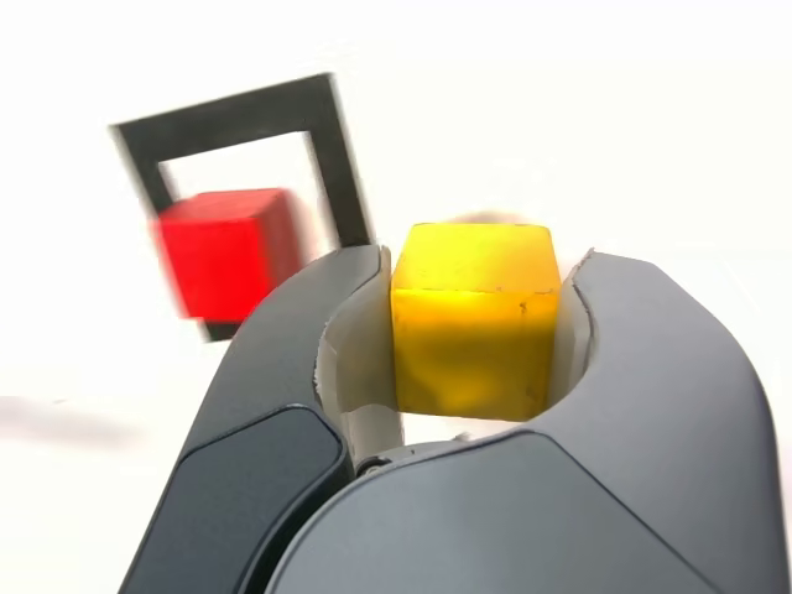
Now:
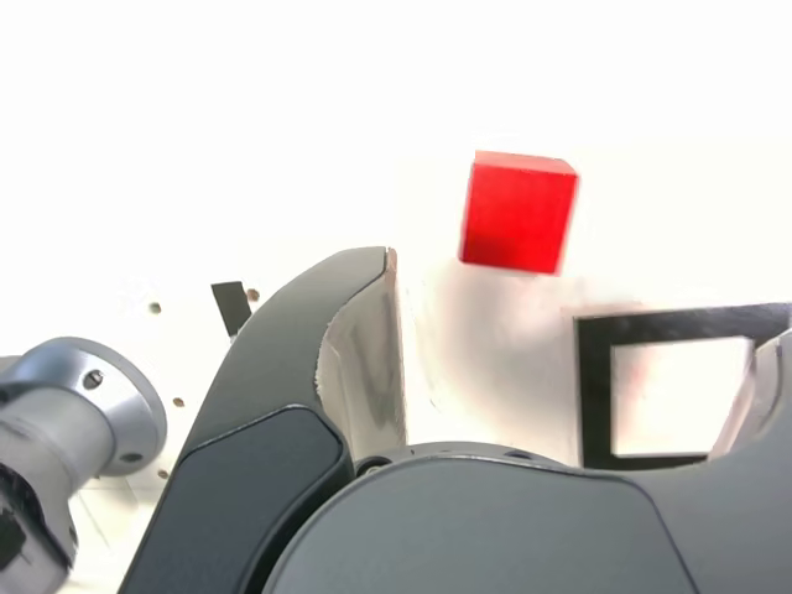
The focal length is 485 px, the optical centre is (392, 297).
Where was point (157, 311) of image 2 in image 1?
out of view
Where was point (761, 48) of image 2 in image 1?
out of view
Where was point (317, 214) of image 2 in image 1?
out of view
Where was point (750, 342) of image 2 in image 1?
[305, 136]
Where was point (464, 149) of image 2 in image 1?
out of view
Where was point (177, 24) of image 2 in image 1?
out of view
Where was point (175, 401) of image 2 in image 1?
out of view
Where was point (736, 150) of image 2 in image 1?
out of view
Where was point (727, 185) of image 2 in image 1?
out of view
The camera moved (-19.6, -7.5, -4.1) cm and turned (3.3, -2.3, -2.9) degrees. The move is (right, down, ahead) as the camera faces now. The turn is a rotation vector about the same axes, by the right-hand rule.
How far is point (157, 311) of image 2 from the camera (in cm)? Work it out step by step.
Same point in image 1: out of view, so can't triangulate
Depth by eye ≈ 28.4 cm
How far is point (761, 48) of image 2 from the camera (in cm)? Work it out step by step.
Same point in image 1: out of view, so can't triangulate
Depth by eye ≈ 18.5 cm
